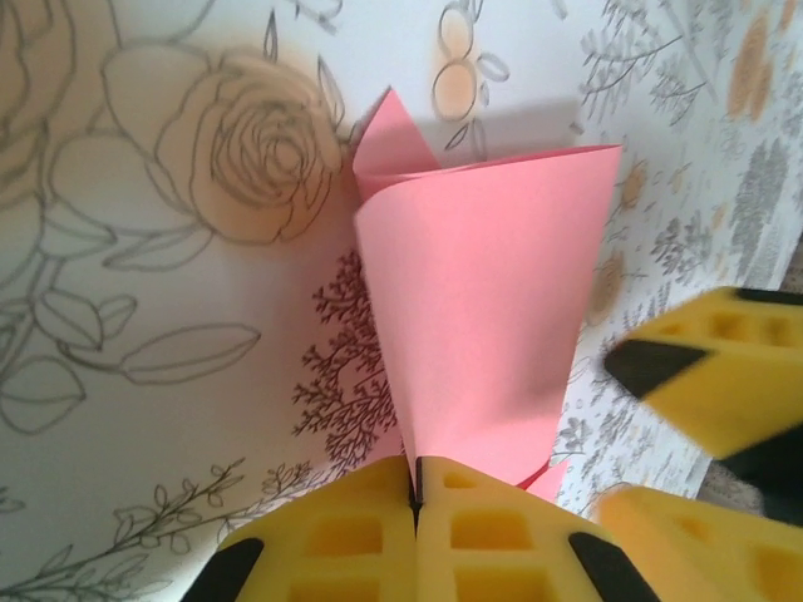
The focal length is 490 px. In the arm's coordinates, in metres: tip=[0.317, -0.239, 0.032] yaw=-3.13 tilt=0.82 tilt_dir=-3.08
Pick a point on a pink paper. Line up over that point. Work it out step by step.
Pink paper: at (481, 251)
Going straight down, the gripper lands at: (356, 441)
Error right in the picture ≈ 0.027 m
Error up in the picture ≈ 0.038 m
Picture right, in the arm's axes = (cos(yaw), sin(yaw)) = (cos(-3.13), sin(-3.13)) = (-1.000, -0.012)
Picture up, in the arm's axes = (-sin(yaw), cos(yaw)) = (0.012, -1.000)
Move = error right * picture right + error up * picture up = 0.027 * (-1.000, -0.012) + 0.038 * (0.012, -1.000) = (-0.027, -0.038) m
Target = tip + move = (0.317, -0.239) + (-0.027, -0.038) = (0.290, -0.277) m
Distance to move = sqrt((-0.027)^2 + (-0.038)^2) = 0.047 m
Already lined up (within 0.02 m)? 0.047 >= 0.02, so no
